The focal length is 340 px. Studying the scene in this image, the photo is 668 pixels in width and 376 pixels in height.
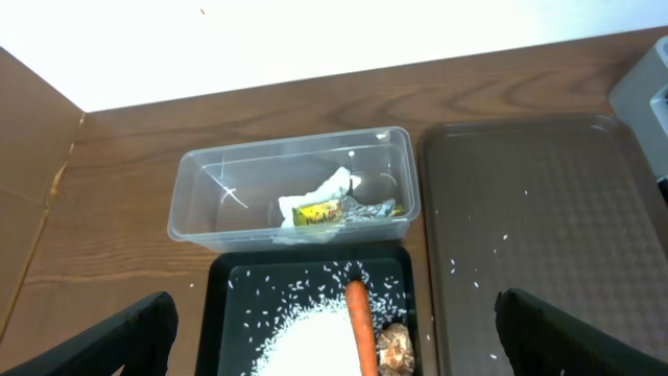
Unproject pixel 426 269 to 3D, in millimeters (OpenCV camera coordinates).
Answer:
(120, 109, 451)

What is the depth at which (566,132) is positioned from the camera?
50.5 cm

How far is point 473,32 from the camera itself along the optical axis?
1.845 feet

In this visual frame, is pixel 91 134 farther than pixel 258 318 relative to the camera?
Yes

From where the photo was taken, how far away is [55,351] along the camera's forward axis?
6.0cm

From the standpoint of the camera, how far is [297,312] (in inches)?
17.75

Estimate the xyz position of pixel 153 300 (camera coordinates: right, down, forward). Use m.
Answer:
(-0.046, 0.028, 0.085)

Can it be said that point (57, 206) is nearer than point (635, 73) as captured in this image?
No

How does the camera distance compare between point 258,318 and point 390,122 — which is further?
point 390,122

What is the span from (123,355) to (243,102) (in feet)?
2.01

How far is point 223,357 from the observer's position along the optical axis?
1.446ft

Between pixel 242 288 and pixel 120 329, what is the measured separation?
1.413ft

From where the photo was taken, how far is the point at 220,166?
0.51 meters

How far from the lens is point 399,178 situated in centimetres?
50.1

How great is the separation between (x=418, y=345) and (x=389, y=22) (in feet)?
1.55

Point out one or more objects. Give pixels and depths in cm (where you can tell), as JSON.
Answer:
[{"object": "clear tub", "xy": [209, 198]}, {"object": "napkin", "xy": [320, 192], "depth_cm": 50.4}, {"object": "orange carrot", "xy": [358, 312], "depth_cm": 41.5}, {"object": "yellow-green wrapper", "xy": [317, 213], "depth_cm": 46.7}, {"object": "black tray", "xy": [218, 312], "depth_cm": 45.8}]

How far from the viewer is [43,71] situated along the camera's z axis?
60.0cm

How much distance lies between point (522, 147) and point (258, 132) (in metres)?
0.43
